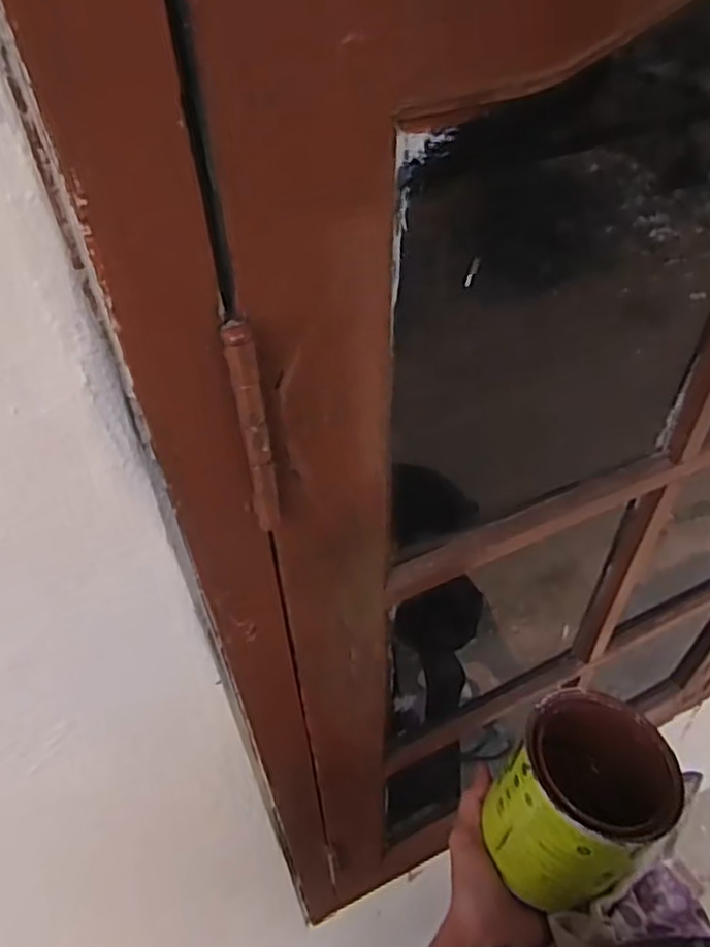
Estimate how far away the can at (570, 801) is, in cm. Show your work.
Opposite edges: (652, 724), (501, 880)
Actual span ≈ 15.2 cm
Span in pixels = √((652 − 501)² + (880 − 724)²) = 217 px
Focal length ≈ 680 px
Distance = focal length × actual span ÷ span in pixels = 680 × 15.2 ÷ 217 = 47.6 cm
